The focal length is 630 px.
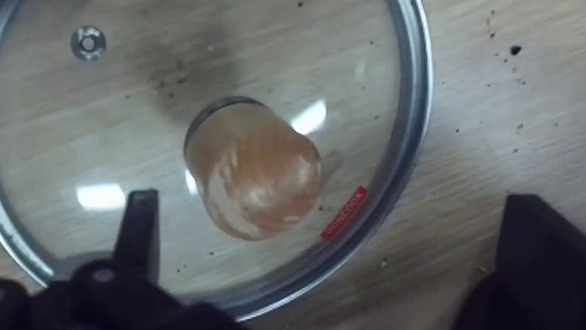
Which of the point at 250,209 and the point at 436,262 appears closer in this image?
the point at 250,209

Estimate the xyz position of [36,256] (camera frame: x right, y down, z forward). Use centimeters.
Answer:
(-9.2, 3.3, 21.9)

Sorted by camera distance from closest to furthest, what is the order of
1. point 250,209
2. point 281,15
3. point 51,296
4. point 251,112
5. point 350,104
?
point 51,296 → point 250,209 → point 251,112 → point 281,15 → point 350,104

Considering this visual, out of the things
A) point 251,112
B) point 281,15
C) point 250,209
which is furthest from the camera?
point 281,15

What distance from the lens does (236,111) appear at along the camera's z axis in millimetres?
198

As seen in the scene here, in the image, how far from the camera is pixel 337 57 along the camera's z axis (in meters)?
0.236

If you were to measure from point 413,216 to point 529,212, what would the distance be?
0.132 meters

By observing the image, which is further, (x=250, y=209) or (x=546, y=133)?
(x=546, y=133)

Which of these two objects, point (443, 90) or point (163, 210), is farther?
point (443, 90)

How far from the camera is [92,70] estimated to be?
20.2 centimetres

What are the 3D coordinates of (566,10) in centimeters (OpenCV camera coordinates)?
(11.0, -6.3, 26.8)

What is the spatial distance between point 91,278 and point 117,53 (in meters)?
0.111

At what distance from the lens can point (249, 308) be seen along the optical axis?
10.52 inches

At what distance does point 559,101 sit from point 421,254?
0.293ft

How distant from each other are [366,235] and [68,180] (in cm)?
12.6

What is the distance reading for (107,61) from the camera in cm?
20.2

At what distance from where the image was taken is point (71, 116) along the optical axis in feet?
0.673

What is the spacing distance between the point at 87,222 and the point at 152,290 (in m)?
0.124

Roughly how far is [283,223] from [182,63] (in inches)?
2.77

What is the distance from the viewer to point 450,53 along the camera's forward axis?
0.255m

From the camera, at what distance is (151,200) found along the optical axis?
14.6 centimetres

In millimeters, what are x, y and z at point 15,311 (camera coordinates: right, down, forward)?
(-45, 24, 99)

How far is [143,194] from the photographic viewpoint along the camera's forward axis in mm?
148
